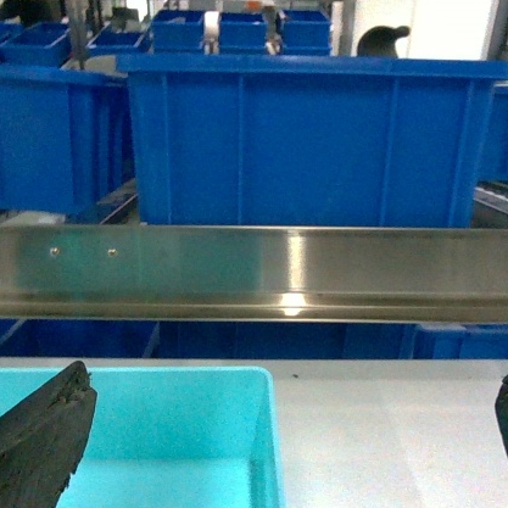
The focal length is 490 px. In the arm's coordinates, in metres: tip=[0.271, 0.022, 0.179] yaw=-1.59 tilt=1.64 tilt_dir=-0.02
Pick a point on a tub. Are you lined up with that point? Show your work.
Tub: at (182, 456)
Spot straight below the gripper: below the picture
Error right in the picture ≈ -0.075 m
Error up in the picture ≈ 0.229 m
Picture right, in the arm's axes = (cos(yaw), sin(yaw)) = (cos(-1.59), sin(-1.59)) = (-0.019, -1.000)
Picture up, in the arm's axes = (-sin(yaw), cos(yaw)) = (1.000, -0.019)
Move = error right × picture right + error up × picture up = -0.075 × (-0.019, -1.000) + 0.229 × (1.000, -0.019) = (0.230, 0.071) m
New position = tip + move = (0.271, 0.022) + (0.230, 0.071) = (0.501, 0.093) m
Length of the move = √(0.230² + 0.071²) = 0.241 m
Lined up (within 0.02 m)? 0.241 ≥ 0.02, so no
